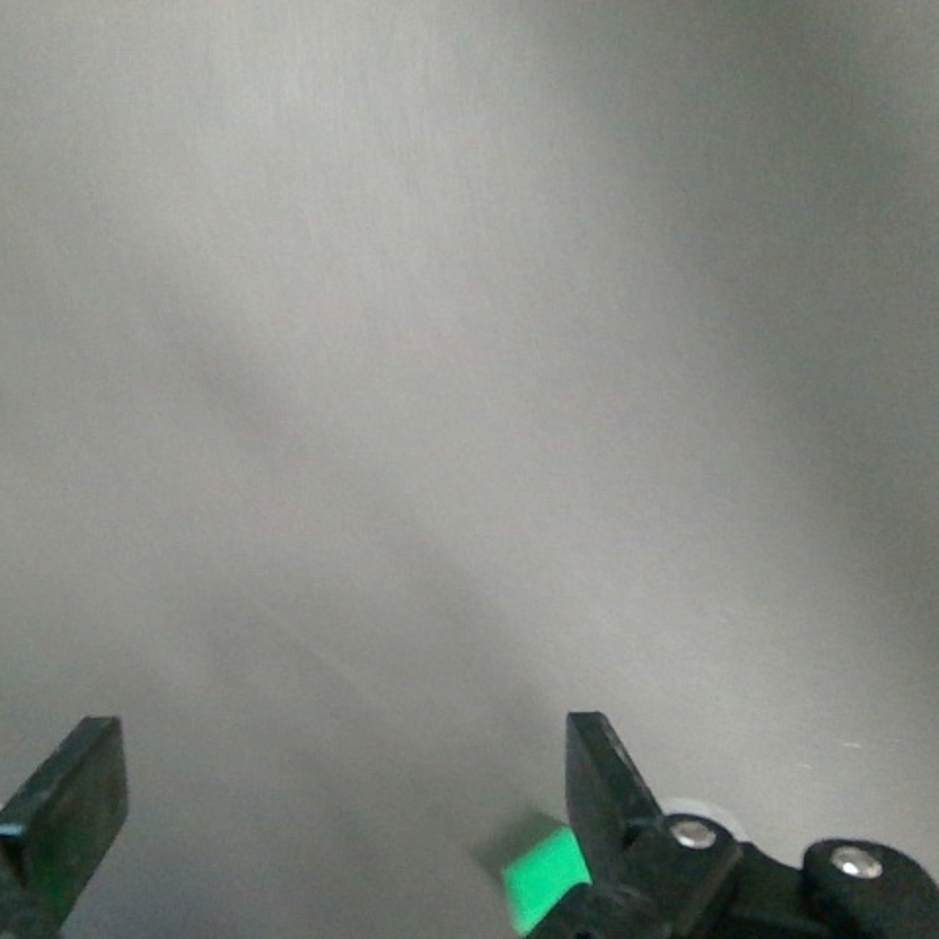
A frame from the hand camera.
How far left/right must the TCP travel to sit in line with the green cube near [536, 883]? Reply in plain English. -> Relative to the jaws, the side-to-side position of the green cube near [536, 883] is 7.1 centimetres to the right.
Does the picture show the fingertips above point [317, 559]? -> No.
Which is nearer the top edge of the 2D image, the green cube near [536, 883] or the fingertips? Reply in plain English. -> The fingertips are closer to the top edge than the green cube near [536, 883].
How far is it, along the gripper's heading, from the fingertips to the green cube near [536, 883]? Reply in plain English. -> Looking down the gripper's axis, the fingertips are behind the green cube near [536, 883] by 15.0 centimetres.
